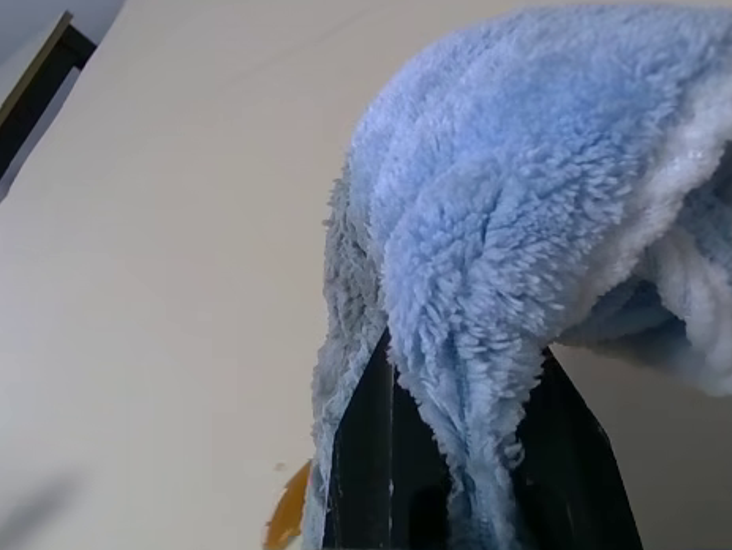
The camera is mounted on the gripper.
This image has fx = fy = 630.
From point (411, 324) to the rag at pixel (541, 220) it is 21 millimetres.
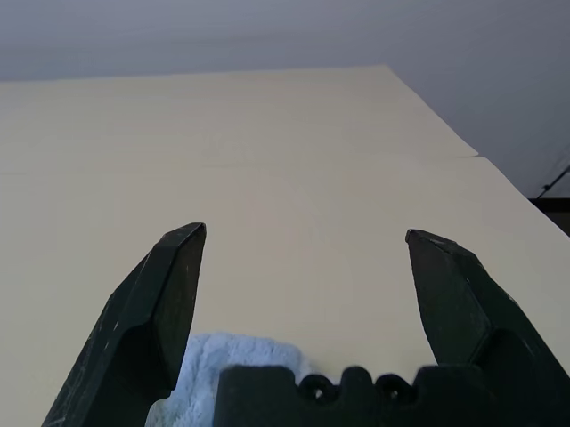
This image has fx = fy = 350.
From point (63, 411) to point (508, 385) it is 85 millimetres.
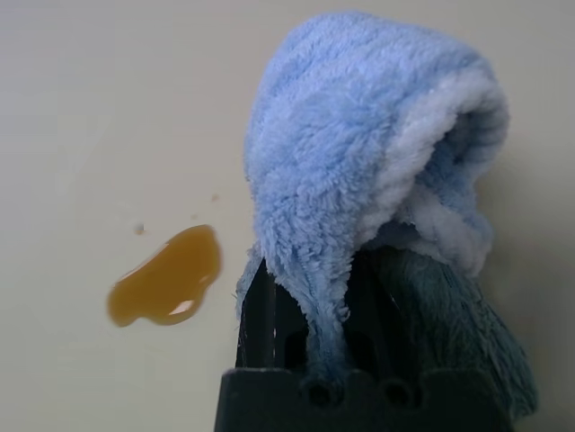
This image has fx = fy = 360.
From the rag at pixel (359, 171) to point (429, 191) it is 30 millimetres.
